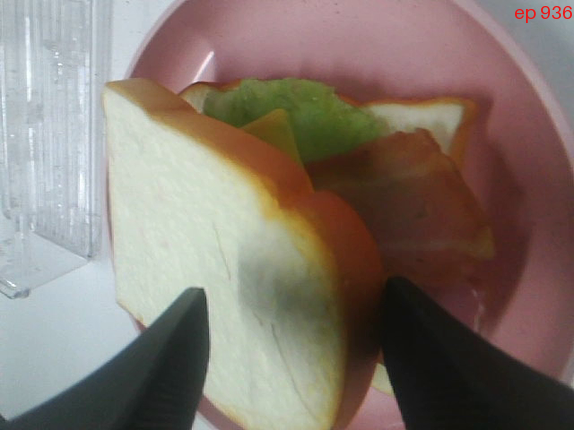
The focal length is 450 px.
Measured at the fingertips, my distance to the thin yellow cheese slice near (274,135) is 6.0 centimeters.
